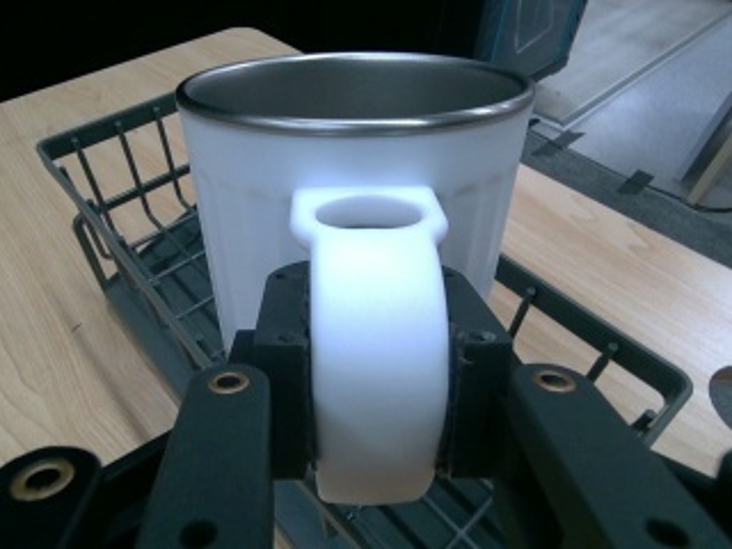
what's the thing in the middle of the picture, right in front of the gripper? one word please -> mug
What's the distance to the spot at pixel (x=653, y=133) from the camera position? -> Close to 1.634 metres.
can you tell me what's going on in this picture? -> a dark robot gripper is holding a white mug by its handle above a dark wire rack on a wooden table.
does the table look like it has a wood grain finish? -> yes, it does
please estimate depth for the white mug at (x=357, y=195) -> Roughly 0.094 metres.
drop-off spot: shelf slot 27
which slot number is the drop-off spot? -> the drop-off spot is shelf slot 27.
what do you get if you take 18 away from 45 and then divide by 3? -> you get 9, since 45 minus 18 is 27 and 27 divided by 3 is 9.
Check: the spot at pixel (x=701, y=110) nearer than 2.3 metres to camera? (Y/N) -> Y
